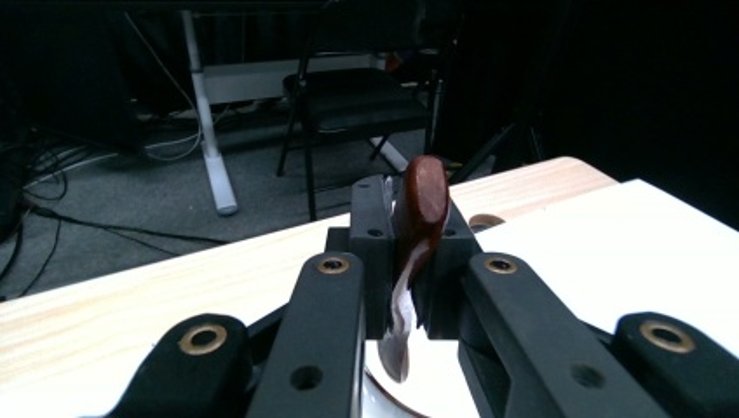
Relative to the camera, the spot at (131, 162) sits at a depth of 1.54 meters.
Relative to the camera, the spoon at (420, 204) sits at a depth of 0.08 meters.
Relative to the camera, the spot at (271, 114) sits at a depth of 1.96 meters.
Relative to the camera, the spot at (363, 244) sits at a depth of 0.08 meters.
